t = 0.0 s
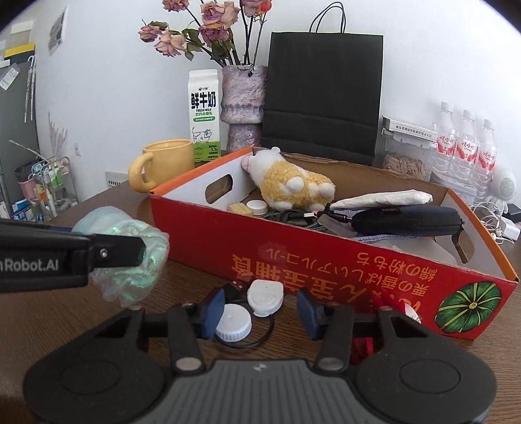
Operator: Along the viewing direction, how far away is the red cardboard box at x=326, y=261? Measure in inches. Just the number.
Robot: 6.3
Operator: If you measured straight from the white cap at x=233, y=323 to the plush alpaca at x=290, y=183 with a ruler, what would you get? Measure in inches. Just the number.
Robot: 7.0
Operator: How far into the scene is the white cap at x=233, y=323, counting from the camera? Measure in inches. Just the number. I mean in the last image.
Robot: 6.3
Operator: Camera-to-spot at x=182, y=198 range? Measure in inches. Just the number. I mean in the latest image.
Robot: 9.3
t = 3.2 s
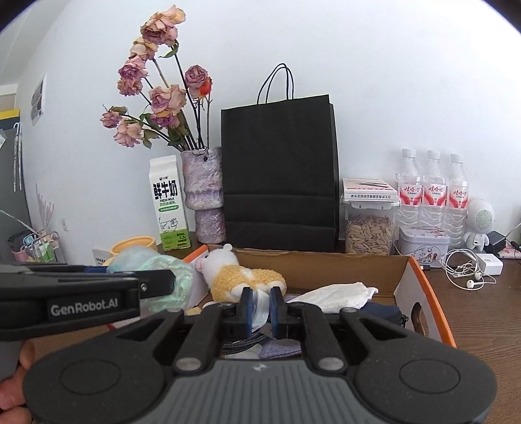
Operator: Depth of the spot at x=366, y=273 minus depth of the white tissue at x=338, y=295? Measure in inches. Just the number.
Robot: 4.0
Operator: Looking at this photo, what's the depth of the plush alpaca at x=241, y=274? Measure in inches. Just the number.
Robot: 12.0
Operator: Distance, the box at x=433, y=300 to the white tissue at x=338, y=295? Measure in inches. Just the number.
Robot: 4.1
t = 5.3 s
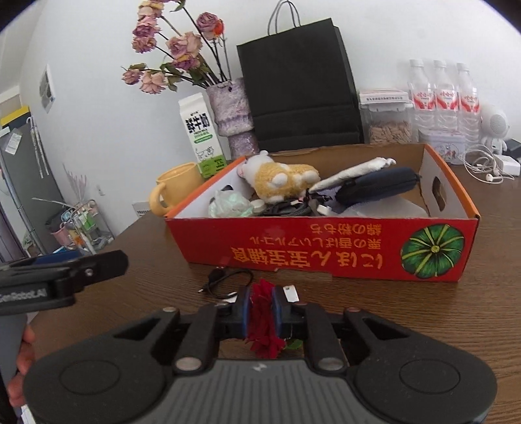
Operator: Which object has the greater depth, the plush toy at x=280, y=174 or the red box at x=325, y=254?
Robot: plush toy
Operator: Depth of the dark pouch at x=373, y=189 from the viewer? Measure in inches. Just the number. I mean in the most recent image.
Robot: 8.4
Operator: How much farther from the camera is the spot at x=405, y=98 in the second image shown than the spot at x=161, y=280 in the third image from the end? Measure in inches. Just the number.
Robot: 8.1
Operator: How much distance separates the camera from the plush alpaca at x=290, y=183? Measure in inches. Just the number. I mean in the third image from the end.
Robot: 11.0
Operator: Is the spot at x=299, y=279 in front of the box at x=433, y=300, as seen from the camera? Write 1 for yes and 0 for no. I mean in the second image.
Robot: 0
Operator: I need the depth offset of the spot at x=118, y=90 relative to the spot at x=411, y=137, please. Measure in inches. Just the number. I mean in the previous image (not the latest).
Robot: 11.1
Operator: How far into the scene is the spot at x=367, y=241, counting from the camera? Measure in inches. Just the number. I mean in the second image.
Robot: 17.5
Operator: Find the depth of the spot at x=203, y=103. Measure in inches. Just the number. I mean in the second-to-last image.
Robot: 23.3
